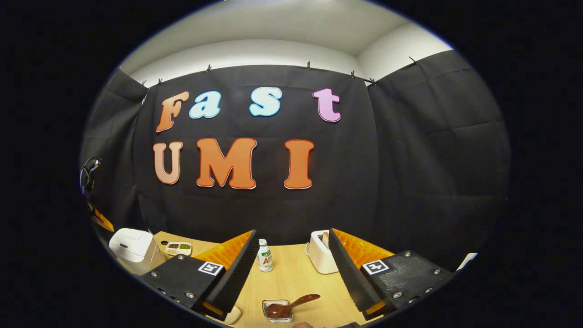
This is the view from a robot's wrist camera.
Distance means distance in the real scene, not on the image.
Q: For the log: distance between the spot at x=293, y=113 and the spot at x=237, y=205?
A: About 0.685 m apart.
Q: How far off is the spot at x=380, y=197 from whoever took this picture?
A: The depth is 0.818 m.
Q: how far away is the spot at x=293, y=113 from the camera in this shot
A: It's about 0.817 m away.
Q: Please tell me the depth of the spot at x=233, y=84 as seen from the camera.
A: 0.759 m from the camera.
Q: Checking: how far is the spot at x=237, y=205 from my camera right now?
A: Roughly 0.750 m from the viewpoint.
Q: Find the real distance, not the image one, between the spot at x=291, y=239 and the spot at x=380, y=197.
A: Just about 0.647 m.
